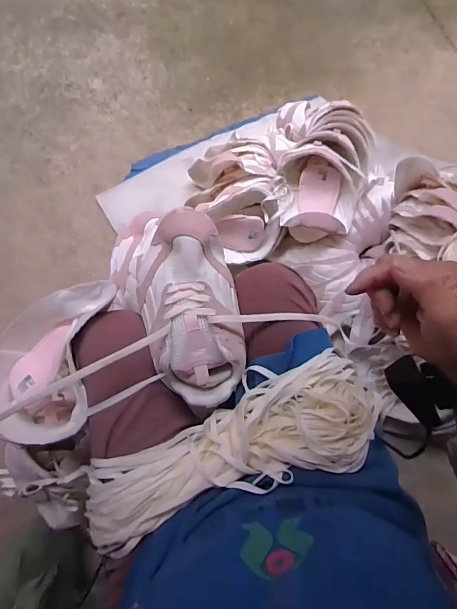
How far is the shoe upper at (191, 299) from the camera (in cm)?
47.3
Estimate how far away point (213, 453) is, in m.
0.42
